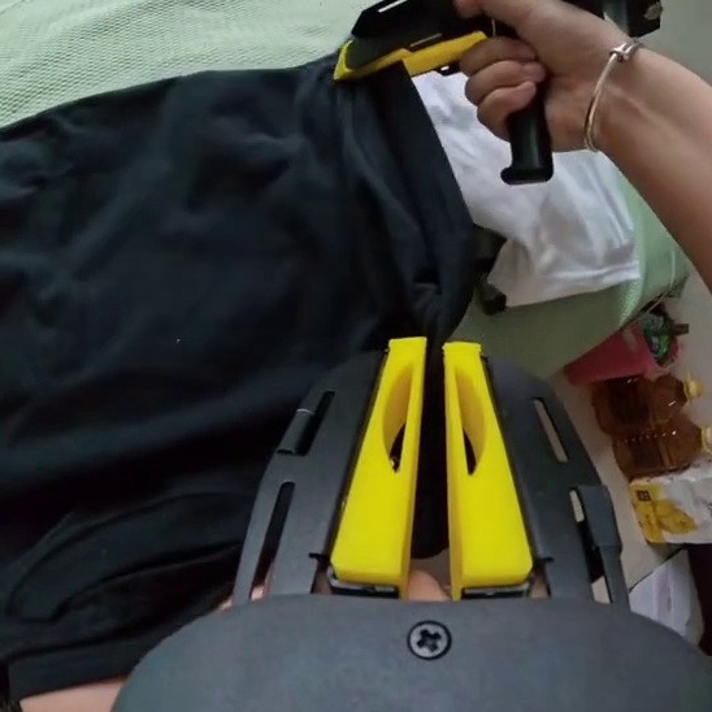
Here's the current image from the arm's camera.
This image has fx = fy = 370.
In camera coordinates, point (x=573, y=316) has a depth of 44.4 cm.
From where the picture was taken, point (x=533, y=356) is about 42.6 cm away.
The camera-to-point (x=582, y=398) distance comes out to 105.1 cm.
